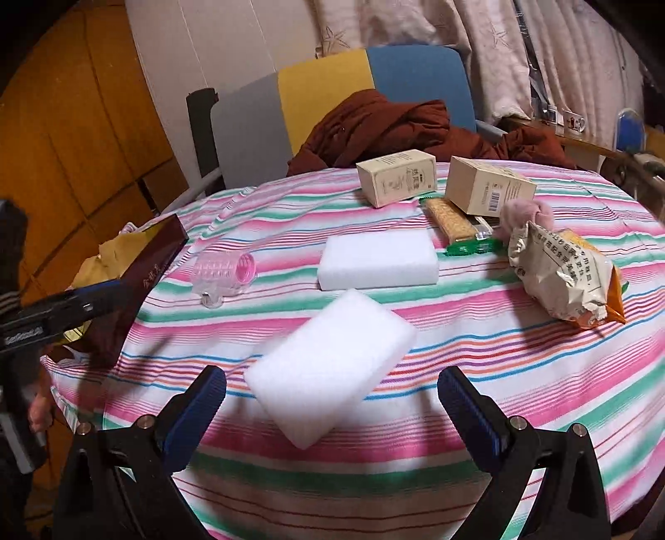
what depth is the point at x=449, y=128 at
0.373 m.
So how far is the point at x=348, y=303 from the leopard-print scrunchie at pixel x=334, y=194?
This photo doesn't show any leopard-print scrunchie.
Compute the depth of the point at x=439, y=255 in camera coordinates.
0.219 m.
Estimate depth: the white sponge at pixel x=328, y=366.
0.136 m.
